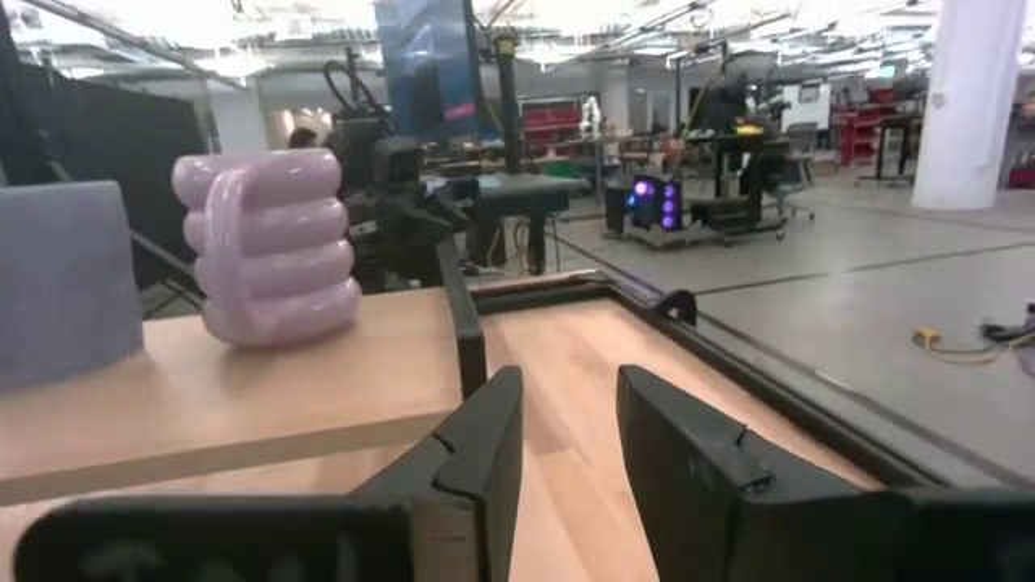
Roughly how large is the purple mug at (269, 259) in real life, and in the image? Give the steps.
True size ≈ 10.0 cm
Edge pixels: (252, 151), (283, 345)
Apparent size = √((283 − 252)² + (345 − 151)²) = 196 px
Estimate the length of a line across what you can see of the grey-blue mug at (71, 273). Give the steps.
True size ≈ 10.0 cm
Edge pixels: (71, 183), (71, 377)
Apparent size = 377 − 183 = 194 px
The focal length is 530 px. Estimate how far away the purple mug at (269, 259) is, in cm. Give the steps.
Distance = focal length × true size / apparent size = 530 × 10.0 / 196 = 27.0 cm
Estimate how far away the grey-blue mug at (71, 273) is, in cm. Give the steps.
Distance = focal length × true size / apparent size = 530 × 10.0 / 194 = 27.3 cm
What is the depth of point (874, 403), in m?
2.020
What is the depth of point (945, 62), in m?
4.468
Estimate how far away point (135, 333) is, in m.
0.304
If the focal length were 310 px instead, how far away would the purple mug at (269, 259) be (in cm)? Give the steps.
Distance = focal length × true size / apparent size = 310 × 10.0 / 196 = 15.8 cm
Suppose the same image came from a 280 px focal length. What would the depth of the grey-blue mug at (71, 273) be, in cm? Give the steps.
Distance = focal length × true size / apparent size = 280 × 10.0 / 194 = 14.4 cm
